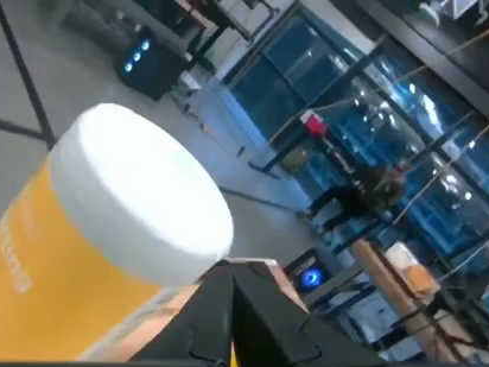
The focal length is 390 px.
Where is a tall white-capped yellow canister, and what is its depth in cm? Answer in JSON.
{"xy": [97, 267], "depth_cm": 18.0}
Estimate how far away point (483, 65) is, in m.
3.510
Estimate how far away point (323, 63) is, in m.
4.334
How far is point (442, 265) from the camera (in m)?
3.464
